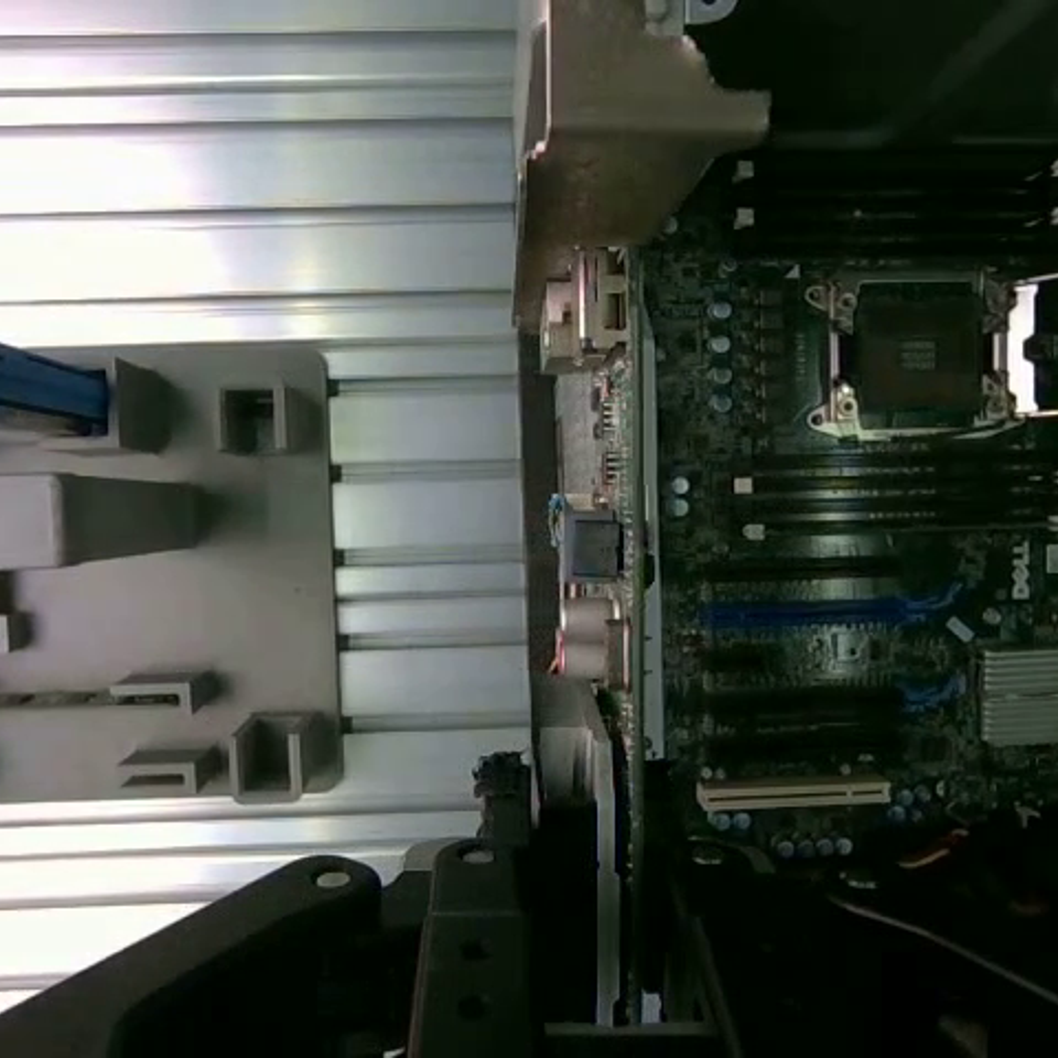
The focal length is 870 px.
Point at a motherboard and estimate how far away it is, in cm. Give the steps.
Pixel: (937, 571)
Opposite edges: (931, 160), (936, 822)
Span in the image = √((936 - 931)² + (822 - 160)²) = 662 px
True span ≈ 30.4 cm
Distance from the camera = focal length · true span / span in the image = 870 · 30.4 / 662 = 40.0 cm
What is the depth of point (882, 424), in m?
0.394
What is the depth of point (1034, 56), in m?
0.311
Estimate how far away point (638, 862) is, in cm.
11.5
